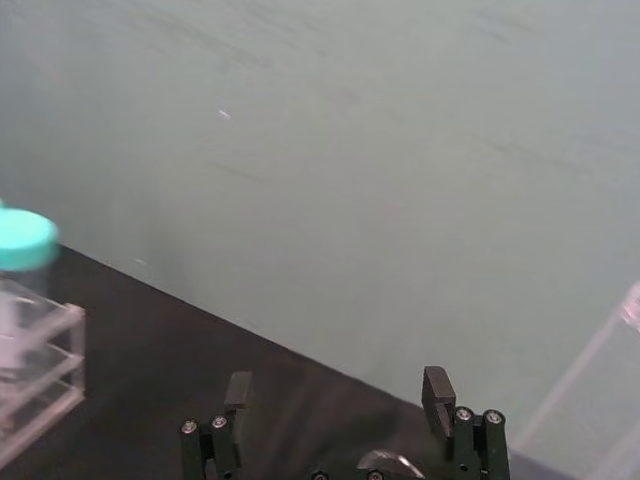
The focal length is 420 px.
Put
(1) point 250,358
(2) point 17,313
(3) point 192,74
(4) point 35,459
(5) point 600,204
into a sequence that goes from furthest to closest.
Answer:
(3) point 192,74
(5) point 600,204
(1) point 250,358
(4) point 35,459
(2) point 17,313

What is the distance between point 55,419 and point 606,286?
67.6 cm

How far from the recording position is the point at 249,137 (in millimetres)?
691

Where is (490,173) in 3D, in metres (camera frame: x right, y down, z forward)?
(0.241, -0.094, 0.595)

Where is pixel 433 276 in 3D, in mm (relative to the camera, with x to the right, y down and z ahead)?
(186, 60, 697)

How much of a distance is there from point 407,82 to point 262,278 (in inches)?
17.14

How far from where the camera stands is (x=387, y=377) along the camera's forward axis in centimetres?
83.0

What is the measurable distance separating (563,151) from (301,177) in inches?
14.90

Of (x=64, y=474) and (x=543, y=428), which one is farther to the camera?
(x=543, y=428)

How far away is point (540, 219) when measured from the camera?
1.964ft

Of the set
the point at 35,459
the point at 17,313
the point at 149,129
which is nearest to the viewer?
the point at 17,313

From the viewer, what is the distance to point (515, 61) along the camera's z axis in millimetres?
528

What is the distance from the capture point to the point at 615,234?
0.573 meters

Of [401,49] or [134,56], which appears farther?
[134,56]

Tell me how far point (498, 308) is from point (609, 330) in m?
0.158

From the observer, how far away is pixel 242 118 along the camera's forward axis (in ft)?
2.236

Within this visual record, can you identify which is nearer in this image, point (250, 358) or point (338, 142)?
point (250, 358)

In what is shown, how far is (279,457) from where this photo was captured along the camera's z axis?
274mm

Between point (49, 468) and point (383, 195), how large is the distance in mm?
535

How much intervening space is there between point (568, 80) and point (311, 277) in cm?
49.1

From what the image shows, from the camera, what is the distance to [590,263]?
0.601 metres

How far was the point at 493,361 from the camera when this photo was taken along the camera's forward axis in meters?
0.729

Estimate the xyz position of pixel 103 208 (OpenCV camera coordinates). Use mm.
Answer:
(-438, -63, 852)
